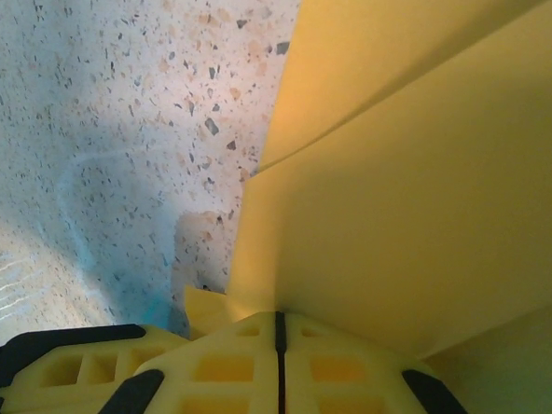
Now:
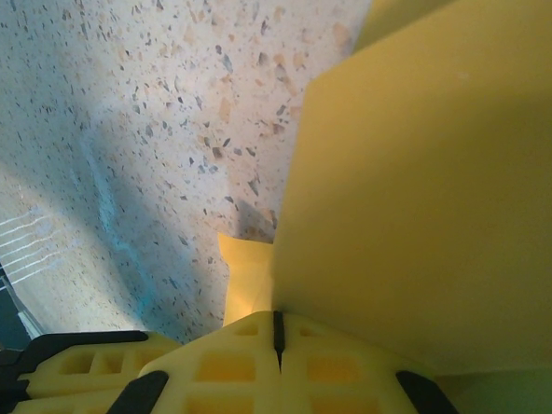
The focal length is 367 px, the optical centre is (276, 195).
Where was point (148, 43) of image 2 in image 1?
[89, 144]
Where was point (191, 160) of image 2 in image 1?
[117, 219]
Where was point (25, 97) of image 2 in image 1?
[5, 164]
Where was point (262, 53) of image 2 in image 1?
[148, 160]
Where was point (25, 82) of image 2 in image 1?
[6, 153]
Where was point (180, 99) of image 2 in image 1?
[109, 180]
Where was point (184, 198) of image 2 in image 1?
[114, 245]
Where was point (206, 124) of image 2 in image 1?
[124, 197]
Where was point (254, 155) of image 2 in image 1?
[150, 218]
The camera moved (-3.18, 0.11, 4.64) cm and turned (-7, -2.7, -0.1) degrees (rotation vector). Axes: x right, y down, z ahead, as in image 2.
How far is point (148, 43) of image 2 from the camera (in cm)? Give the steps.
Same point in image 1: (89, 144)
Lens distortion: small
With the camera's turn undone = (89, 144) rotated by (7, 2.7, 0.1) degrees = (106, 99)
Parallax in y = 99 - 43 = 56 px
Pixels from centre = 99 - 195 = -96 px
Depth = (focal length · move down - pixels from centre · move ahead) / parallax = (367 · 0.11 - (-96) · 4.64) / 56 = (40.37 - (-445.44)) / 56 = 485.81 / 56 = 8.7 cm
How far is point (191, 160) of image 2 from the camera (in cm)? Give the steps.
Same point in image 1: (117, 219)
Lens distortion: small
With the camera's turn undone = (117, 219) rotated by (7, 2.7, 0.1) degrees = (137, 174)
Parallax in x = 137 - 191 = -54 px
Pixels from centre = 137 - 276 = -139 px
Depth = (focal length · move right - pixels from centre · move ahead) / parallax = (367 · (-3.18) - (-139) · 4.64) / (-54) = (-1167.06 - (-644.96)) / (-54) = -522.1 / (-54) = 9.7 cm
